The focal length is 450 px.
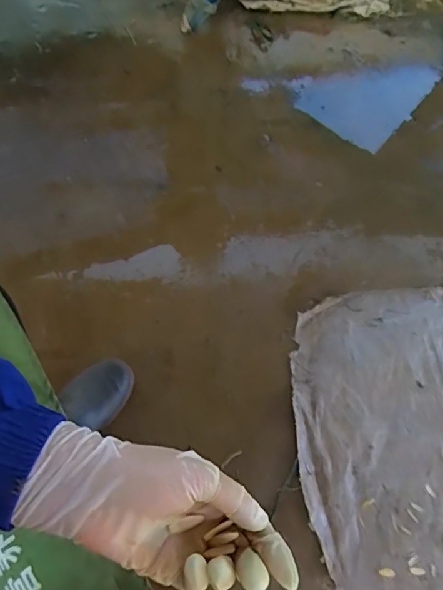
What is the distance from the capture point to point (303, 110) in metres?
1.10

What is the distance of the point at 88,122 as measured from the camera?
1.20 metres

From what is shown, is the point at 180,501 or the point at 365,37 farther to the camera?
the point at 365,37

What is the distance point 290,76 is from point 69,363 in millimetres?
840

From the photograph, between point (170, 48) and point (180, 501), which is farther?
point (170, 48)

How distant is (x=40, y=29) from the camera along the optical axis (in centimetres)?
114.0

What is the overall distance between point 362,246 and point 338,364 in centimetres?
24.7

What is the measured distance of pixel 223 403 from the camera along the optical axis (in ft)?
2.47

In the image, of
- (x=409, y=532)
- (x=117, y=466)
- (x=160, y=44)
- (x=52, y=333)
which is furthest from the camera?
(x=160, y=44)

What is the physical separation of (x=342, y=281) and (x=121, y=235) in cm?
91.8

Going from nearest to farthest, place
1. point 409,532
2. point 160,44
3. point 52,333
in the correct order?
point 409,532, point 52,333, point 160,44

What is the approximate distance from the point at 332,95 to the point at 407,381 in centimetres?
72.1

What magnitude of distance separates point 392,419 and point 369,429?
0.04 m

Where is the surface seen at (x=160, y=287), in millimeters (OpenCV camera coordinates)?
(-111, -14, 819)

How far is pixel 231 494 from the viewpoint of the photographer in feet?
0.91

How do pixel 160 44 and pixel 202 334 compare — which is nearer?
pixel 202 334

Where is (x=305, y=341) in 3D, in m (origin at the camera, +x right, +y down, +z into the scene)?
(0.141, 0.078, 0.769)

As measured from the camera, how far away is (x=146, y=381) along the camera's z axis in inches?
30.61

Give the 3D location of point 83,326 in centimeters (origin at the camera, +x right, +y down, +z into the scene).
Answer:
(-24.7, 5.5, 80.4)

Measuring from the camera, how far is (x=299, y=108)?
3.582 feet

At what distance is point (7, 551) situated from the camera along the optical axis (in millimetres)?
367

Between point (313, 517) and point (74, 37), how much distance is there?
1.16 meters

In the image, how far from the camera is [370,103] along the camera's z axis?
1144 mm
